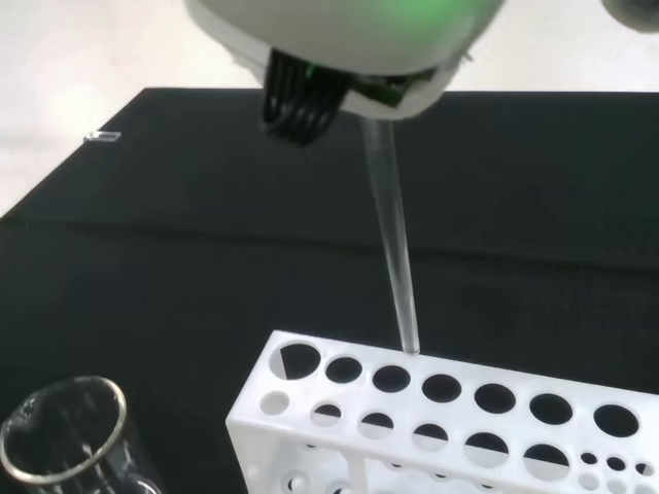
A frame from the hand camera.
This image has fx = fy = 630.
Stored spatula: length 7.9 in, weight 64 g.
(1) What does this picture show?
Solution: A thin clear rod or tube is held above a white rack full of holes on a black surface, with a clear glass container at the lower left.
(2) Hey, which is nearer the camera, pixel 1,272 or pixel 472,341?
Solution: pixel 472,341
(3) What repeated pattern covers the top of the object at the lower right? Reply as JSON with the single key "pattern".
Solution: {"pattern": "rows of round holes"}
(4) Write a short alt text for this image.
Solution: A clear, slender rod hangs over a white test tube rack on a black surface.
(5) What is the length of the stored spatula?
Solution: 7.9 in
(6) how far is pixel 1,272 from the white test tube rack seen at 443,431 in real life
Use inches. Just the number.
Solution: 19.1
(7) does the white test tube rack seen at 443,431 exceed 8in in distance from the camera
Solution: yes
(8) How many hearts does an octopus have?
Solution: An octopus has three hearts.
